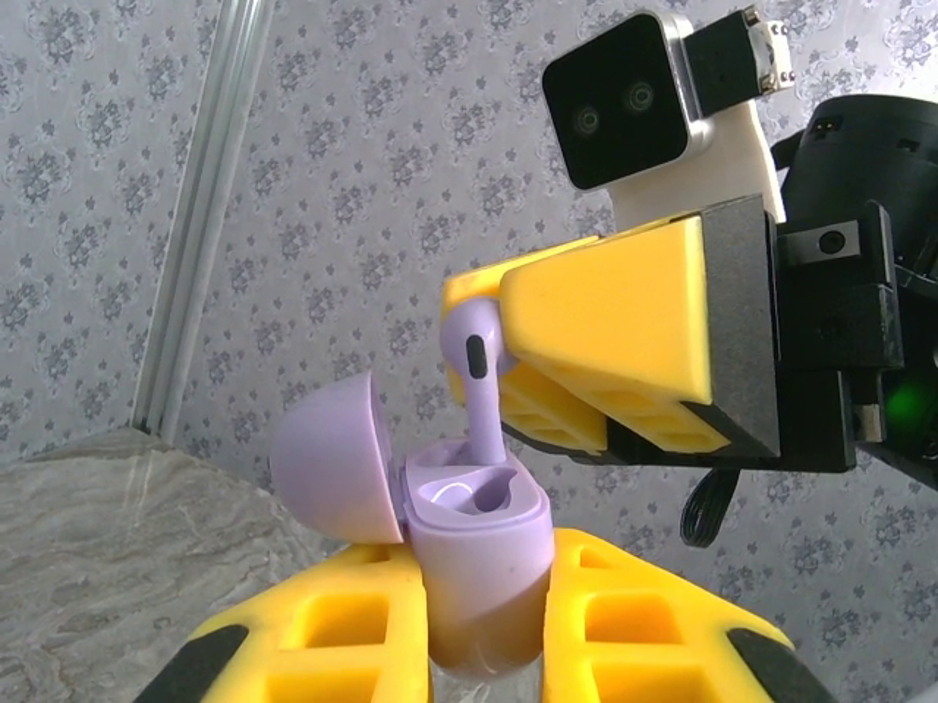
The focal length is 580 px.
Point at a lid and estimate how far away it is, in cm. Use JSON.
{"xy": [330, 447], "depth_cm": 7.5}
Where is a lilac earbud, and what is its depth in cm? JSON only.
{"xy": [477, 355], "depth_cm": 10.3}
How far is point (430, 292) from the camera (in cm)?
69.4
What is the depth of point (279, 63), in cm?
70.0
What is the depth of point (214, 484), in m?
0.675
